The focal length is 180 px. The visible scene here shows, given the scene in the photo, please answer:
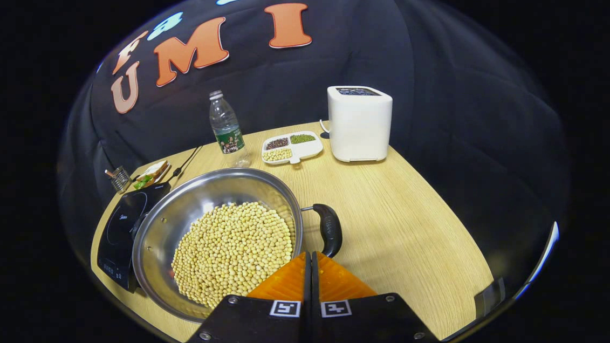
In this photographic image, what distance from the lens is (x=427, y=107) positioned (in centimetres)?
53.3

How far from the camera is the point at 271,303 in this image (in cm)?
5.8

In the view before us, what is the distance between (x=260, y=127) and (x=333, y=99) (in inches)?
17.96

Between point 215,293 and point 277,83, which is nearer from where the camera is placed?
point 215,293

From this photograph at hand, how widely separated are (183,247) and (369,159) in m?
0.403

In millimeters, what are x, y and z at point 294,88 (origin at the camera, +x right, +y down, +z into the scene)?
(-42, -370, 603)

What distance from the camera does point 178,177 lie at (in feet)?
1.441

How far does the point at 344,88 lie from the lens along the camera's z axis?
1.298ft

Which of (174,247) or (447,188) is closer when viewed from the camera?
(174,247)

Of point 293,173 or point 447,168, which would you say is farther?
point 447,168

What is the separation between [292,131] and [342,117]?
0.303 meters

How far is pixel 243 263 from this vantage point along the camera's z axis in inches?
7.22

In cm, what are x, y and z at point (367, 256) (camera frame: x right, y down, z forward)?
(8.0, 12.3, 18.5)

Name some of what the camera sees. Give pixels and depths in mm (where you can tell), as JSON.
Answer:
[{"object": "white toaster", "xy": [359, 122], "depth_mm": 300}, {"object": "clear water bottle", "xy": [227, 127]}, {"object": "black induction cooktop", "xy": [121, 227]}, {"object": "pale wood bench", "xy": [395, 219], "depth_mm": 228}, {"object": "steel pot", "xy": [179, 207], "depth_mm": 243}]

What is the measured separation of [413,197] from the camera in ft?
0.837

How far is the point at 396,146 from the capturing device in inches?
29.14

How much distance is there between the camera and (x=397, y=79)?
56.0 centimetres

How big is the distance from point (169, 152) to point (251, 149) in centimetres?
52.6
